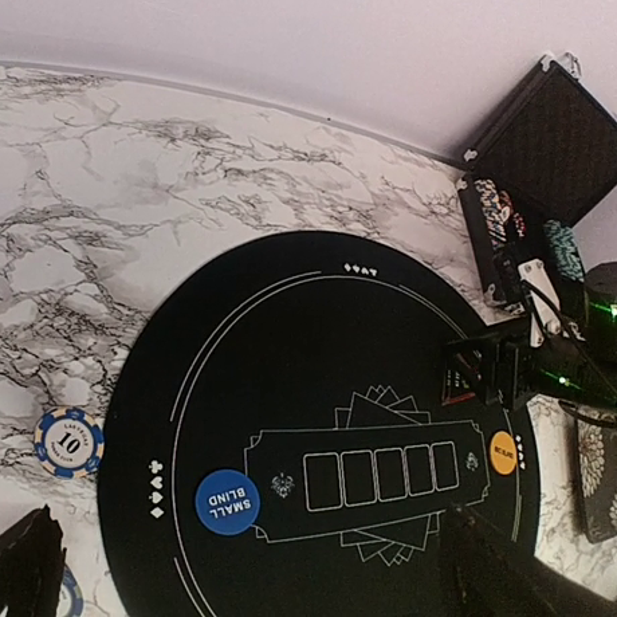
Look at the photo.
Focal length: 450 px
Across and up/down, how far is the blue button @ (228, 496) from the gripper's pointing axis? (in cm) Left: 1.3 centimeters, down: 16.6 centimeters.
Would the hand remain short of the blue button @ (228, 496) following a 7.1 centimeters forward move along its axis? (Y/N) Y.
